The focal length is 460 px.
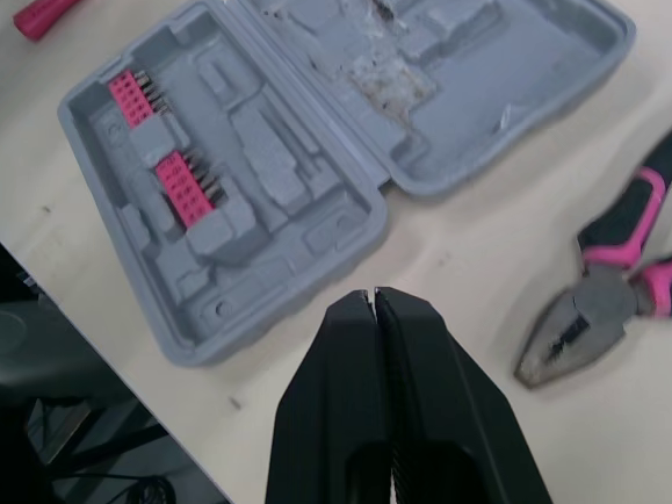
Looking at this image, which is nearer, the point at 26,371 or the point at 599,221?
the point at 599,221

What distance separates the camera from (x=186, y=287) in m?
0.218

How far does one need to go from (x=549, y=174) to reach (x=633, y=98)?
0.055 metres

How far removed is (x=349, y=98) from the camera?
24.3cm

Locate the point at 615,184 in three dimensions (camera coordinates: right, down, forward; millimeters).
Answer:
(124, -30, 201)

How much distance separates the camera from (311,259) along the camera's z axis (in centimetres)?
21.5

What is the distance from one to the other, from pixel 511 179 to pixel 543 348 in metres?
0.083

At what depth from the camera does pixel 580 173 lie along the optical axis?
207mm

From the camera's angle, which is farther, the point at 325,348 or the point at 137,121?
the point at 137,121

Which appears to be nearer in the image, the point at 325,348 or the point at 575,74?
the point at 325,348

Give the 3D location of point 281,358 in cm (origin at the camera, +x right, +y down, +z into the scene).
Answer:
(-2.5, 4.9, 20.8)

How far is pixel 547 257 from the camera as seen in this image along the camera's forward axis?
0.647 feet

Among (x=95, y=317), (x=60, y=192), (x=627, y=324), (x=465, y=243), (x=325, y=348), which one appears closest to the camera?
(x=325, y=348)

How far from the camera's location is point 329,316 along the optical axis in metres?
0.083

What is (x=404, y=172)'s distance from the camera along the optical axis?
0.214 meters

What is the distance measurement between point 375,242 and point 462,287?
46mm

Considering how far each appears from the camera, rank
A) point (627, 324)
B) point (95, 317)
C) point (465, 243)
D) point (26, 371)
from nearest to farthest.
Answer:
point (627, 324) → point (465, 243) → point (95, 317) → point (26, 371)

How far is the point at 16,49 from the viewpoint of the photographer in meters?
0.361

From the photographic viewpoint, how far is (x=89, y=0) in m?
0.359

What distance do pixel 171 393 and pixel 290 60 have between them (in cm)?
19.1

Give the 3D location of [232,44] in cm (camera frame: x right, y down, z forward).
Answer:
(-6.4, -12.8, 27.7)

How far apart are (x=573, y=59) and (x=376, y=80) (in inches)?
3.82

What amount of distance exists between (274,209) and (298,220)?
1.5cm
